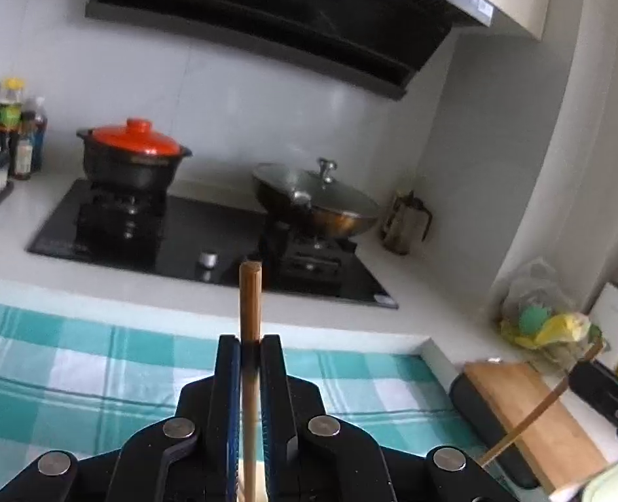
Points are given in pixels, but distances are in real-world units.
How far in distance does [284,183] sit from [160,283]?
35.3 cm

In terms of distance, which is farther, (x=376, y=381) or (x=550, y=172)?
(x=550, y=172)

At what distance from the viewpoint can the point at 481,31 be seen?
3.329ft

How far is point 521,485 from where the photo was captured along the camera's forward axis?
0.496 meters

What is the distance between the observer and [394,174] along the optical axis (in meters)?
1.294

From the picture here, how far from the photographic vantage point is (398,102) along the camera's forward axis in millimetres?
1194

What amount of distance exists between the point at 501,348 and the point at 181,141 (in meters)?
0.983

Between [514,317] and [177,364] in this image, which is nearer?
[177,364]

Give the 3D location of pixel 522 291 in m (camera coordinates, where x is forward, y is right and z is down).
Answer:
(0.903, 0.535, 0.100)

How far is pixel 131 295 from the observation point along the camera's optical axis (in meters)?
0.591

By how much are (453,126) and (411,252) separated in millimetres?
416

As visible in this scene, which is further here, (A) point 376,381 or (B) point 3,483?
(A) point 376,381

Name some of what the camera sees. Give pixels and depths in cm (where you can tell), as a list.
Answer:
- upright wooden chopstick (249, 296)
- teal checked tablecloth (20, 400): 38.4 cm
- wok (315, 204): 80.2 cm
- orange-lidded pot (135, 155): 69.7 cm

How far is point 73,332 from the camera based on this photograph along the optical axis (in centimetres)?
52.5

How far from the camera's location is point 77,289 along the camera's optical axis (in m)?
0.545

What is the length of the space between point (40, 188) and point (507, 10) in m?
1.210

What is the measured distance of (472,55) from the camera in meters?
1.083

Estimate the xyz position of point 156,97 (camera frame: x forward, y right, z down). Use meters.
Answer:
(0.971, -0.399, -0.415)
